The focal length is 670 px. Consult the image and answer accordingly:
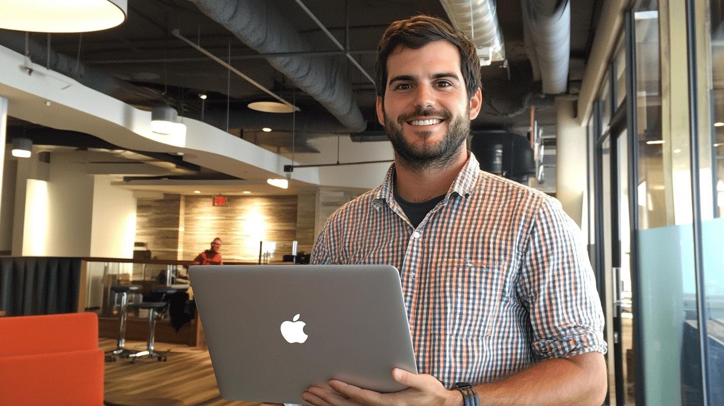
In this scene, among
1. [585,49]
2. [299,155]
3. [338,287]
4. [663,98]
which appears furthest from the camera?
[299,155]

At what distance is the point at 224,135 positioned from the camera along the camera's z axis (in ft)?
32.4

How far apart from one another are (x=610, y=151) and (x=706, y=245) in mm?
3326

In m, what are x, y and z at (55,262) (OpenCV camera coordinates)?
(-4.28, 0.84, 9.36)

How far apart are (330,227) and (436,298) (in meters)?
0.43

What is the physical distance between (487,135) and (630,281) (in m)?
6.43

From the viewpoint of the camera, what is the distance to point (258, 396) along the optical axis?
1358 mm

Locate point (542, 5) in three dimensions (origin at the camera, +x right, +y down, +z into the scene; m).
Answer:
(1.17, -1.28, 4.35)

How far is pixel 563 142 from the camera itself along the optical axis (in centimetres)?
844

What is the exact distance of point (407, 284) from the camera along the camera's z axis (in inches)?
57.5

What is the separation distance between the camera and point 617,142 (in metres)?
5.14

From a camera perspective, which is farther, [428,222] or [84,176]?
[84,176]

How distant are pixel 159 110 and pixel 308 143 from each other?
5.80m

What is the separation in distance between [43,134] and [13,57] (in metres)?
5.55

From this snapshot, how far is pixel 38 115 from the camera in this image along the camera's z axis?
24.2 ft

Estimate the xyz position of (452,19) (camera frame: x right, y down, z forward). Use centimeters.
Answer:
(58, -118, 429)

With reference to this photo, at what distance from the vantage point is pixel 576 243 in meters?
1.39

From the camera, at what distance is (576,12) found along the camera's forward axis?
6.60 m

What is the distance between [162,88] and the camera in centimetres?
1045

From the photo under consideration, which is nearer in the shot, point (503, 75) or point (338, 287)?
point (338, 287)

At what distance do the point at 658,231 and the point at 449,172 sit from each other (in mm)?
1936

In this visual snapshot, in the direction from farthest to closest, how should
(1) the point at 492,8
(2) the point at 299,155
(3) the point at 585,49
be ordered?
(2) the point at 299,155
(3) the point at 585,49
(1) the point at 492,8
